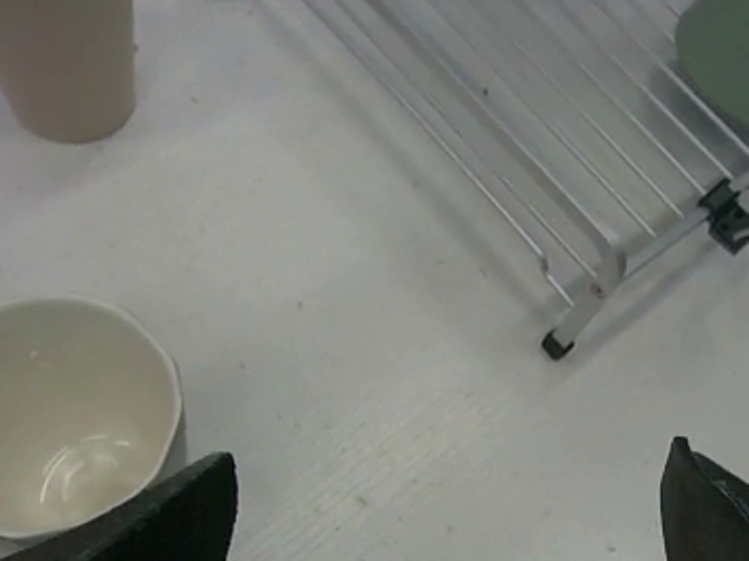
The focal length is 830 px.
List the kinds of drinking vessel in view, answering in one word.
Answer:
Cups
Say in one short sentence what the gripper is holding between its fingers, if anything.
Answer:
The gripper is not holding anything between its fingers.
What forward advance puts the fingertips level with the cream cup at (x=39, y=416)? (in m) Leave out the unit.
Answer:
0.118
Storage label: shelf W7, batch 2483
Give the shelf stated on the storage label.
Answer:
Shelf W7
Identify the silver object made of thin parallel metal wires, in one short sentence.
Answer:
It is a metal wire rack, like a dish rack.
